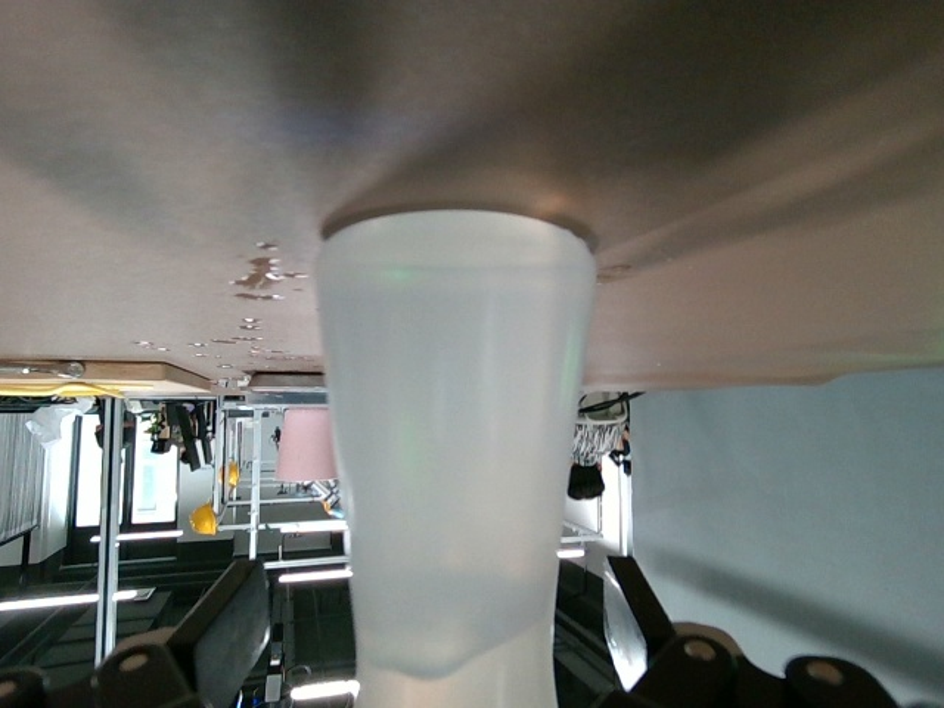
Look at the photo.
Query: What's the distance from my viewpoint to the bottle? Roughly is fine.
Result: The depth is 124 mm.
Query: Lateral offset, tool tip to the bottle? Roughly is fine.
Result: 5 mm to the right, more or less.
